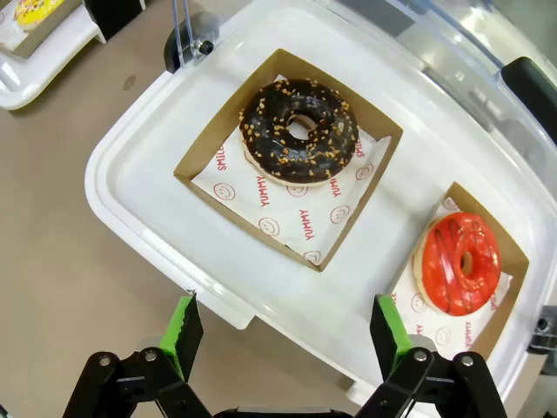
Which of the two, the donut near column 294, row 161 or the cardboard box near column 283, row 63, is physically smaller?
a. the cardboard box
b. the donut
b.

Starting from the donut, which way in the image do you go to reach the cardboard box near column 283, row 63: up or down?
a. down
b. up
b.

